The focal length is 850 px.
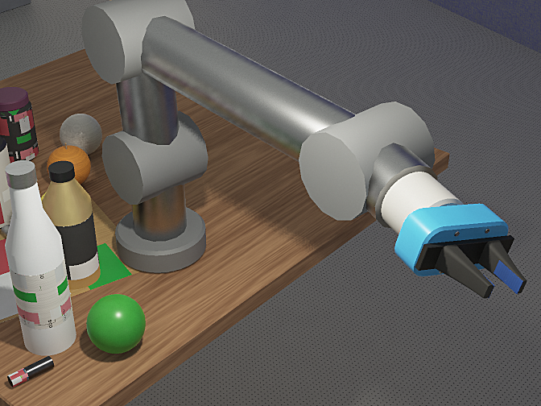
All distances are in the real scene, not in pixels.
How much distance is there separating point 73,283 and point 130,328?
0.16 metres

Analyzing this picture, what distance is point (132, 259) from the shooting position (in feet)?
3.56

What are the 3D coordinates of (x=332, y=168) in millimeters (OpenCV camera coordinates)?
(59, -33, 814)

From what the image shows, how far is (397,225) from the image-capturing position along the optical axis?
2.515ft

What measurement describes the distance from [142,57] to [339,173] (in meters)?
0.28

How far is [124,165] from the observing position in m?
1.02

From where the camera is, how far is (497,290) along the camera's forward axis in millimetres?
2166

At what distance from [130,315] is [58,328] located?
0.09m

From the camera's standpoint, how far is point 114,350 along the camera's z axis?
36.96 inches

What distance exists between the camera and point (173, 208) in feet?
3.52

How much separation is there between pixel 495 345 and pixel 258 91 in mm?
1321

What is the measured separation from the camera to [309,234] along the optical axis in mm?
1168

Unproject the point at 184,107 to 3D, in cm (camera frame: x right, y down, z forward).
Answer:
(-15.1, -16.8, 149.2)

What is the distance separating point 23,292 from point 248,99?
1.051 feet

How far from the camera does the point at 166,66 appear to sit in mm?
926

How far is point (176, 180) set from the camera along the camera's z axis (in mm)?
1044

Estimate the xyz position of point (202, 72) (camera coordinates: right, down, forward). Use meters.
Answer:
(-0.072, -0.138, 0.900)
